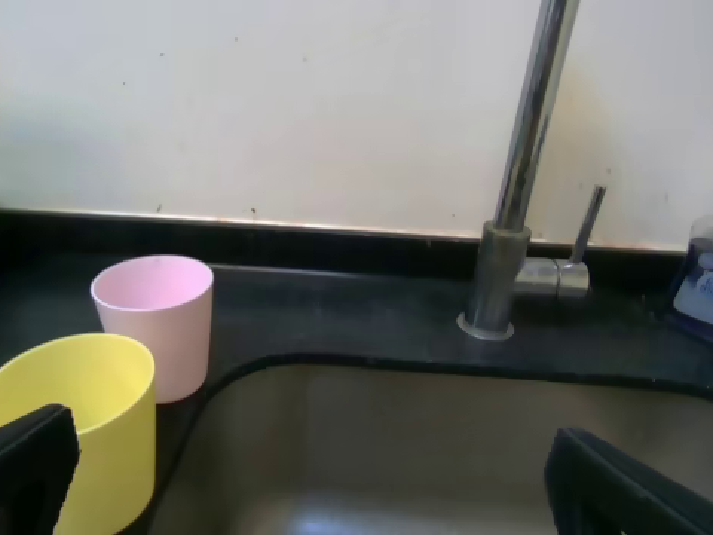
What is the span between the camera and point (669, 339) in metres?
0.457

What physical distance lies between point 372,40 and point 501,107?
0.133m

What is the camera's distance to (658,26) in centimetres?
44.5

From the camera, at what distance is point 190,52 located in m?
0.430

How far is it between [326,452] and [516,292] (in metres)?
0.216

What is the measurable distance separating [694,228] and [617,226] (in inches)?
2.52

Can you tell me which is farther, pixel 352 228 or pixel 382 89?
pixel 352 228

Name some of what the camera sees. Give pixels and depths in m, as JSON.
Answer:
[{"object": "pink cup", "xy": [155, 321], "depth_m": 0.279}]

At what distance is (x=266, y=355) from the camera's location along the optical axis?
0.378 m

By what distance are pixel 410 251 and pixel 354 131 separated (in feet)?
0.433

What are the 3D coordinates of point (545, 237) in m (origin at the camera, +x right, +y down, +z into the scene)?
(0.196, -0.032, 0.528)

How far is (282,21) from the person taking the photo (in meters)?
0.422

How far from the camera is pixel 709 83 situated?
46.6 centimetres

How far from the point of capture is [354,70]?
0.442 m

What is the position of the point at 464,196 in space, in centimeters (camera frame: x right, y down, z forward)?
(10.5, -7.0, 49.6)

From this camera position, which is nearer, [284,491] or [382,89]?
[284,491]

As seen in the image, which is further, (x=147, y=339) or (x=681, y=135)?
(x=681, y=135)

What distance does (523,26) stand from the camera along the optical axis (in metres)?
0.433
